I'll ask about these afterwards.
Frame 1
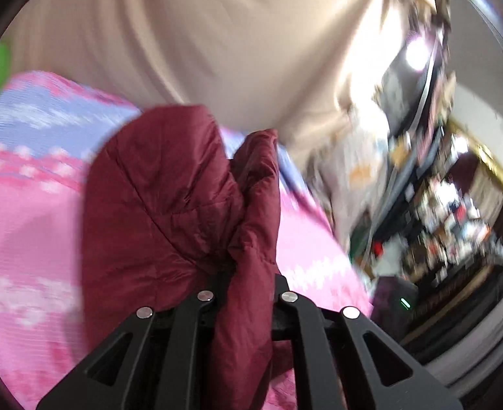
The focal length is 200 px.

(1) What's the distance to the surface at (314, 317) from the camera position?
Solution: Roughly 64 mm.
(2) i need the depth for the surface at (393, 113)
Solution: Roughly 1297 mm.
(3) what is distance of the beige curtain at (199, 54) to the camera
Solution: Roughly 437 mm.
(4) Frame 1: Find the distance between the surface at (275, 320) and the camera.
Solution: Roughly 70 mm.
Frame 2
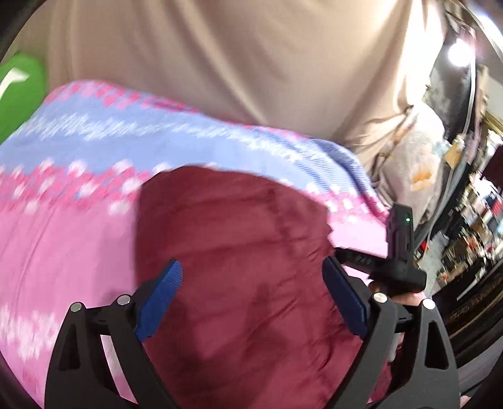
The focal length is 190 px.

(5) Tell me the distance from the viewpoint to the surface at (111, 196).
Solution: Roughly 272 mm.
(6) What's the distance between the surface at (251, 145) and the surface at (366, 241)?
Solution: Roughly 436 mm.
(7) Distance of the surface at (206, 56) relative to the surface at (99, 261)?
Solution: Roughly 502 mm.
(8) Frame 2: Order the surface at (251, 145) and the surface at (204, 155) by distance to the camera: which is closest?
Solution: The surface at (204, 155).
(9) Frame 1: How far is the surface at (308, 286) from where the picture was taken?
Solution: Roughly 459 mm.
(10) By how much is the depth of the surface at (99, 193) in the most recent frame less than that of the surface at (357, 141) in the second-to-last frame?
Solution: 463 mm.
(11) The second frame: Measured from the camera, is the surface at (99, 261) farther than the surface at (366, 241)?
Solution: Nope.
